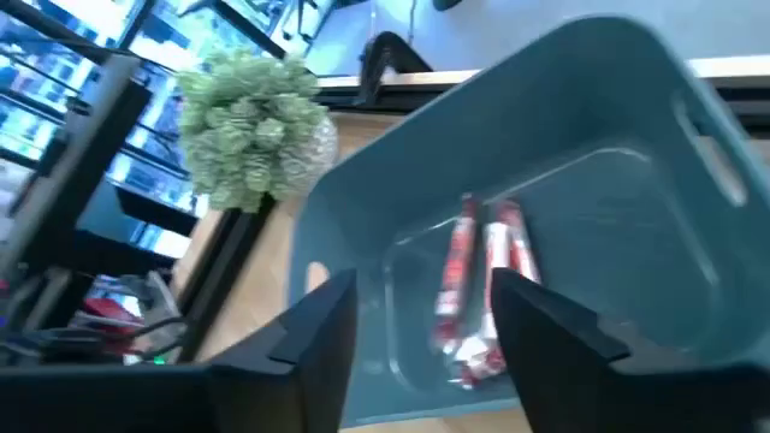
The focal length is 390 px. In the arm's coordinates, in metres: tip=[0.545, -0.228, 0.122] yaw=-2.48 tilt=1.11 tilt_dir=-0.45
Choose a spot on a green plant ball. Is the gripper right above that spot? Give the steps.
Green plant ball: pixel (247, 144)
Where the gripper would land: (578, 359)
Error right in the image: about -0.170 m
Error up in the image: about 0.164 m
Image right, in the arm's axes = (cos(yaw), sin(yaw)) = (cos(-2.48), sin(-2.48)) = (-0.789, -0.614)
Image up, in the arm's axes = (-sin(yaw), cos(yaw)) = (0.614, -0.789)
Move = error right * image right + error up * image up = -0.170 * (-0.789, -0.614) + 0.164 * (0.614, -0.789) = (0.235, -0.025) m
Target = tip + move = (0.545, -0.228) + (0.235, -0.025) = (0.780, -0.253) m
Distance to move = sqrt(0.235^2 + (-0.025)^2) = 0.236 m
Lined up (within 0.02 m)? 0.236 >= 0.02, so no
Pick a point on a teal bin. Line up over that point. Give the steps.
Teal bin: pixel (578, 110)
Where the gripper would land: (578, 359)
Error right in the image: about 0.039 m
Error up in the image: about 0.113 m
Image right, in the arm's axes = (cos(yaw), sin(yaw)) = (cos(-2.48), sin(-2.48)) = (-0.789, -0.614)
Image up, in the arm's axes = (-sin(yaw), cos(yaw)) = (0.614, -0.789)
Move = error right * image right + error up * image up = 0.039 * (-0.789, -0.614) + 0.113 * (0.614, -0.789) = (0.039, -0.113) m
Target = tip + move = (0.545, -0.228) + (0.039, -0.113) = (0.584, -0.341) m
Distance to move = sqrt(0.039^2 + (-0.113)^2) = 0.120 m
Lined up to begin with (within 0.02 m)? 0.120 >= 0.02, so no
